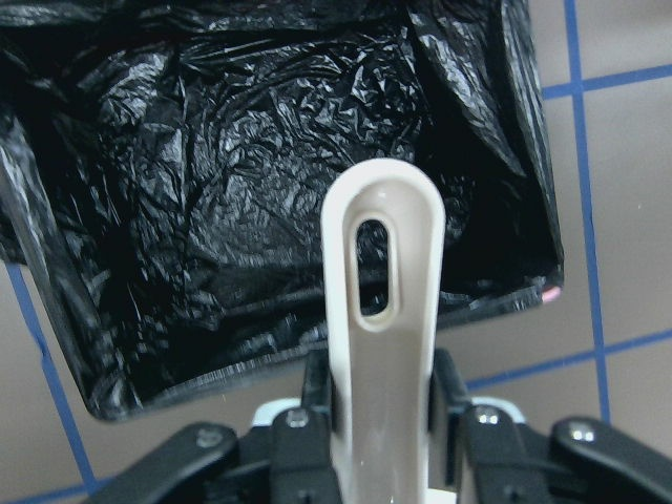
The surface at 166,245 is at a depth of 0.38 m.
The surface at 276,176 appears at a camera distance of 0.38 m.
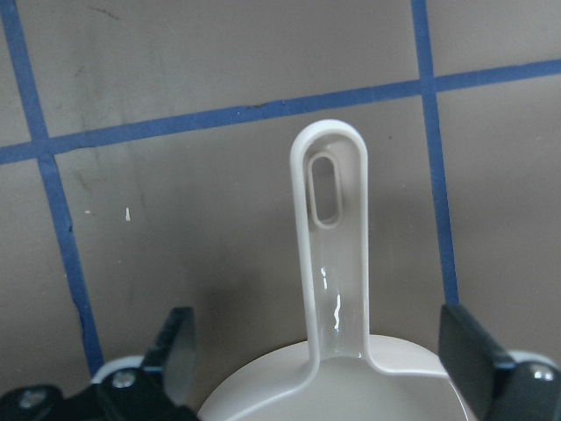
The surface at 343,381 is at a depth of 0.28 m.
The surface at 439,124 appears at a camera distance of 0.27 m.
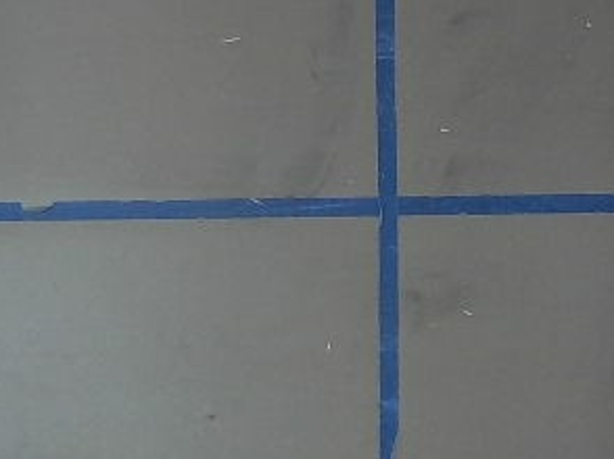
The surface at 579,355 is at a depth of 0.51 m.
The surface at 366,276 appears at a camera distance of 0.50 m.
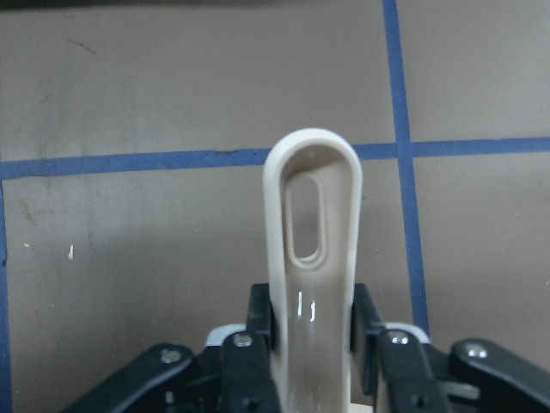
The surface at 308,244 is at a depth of 0.24 m.
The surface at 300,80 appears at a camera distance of 0.25 m.
